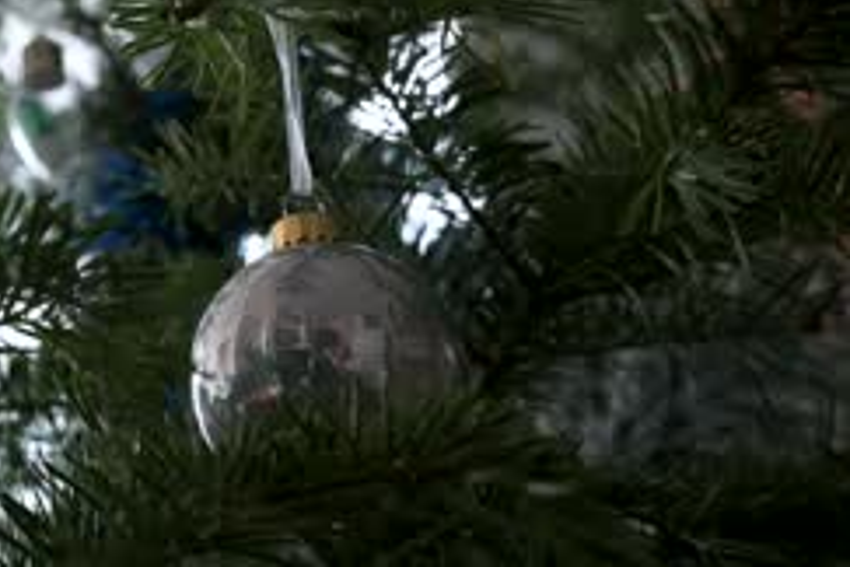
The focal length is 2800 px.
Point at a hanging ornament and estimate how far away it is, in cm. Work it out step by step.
Pixel: (316, 334)
Edge pixels: (194, 348), (438, 320)
Size in the image = √((438 - 194)² + (348 - 320)²) = 246 px
Real size ≈ 5.6 cm
Distance from the camera = focal length × real size / size in the image = 2800 × 5.6 / 246 = 63.7 cm
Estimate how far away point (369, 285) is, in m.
0.644
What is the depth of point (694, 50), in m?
0.682
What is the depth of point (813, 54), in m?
0.671
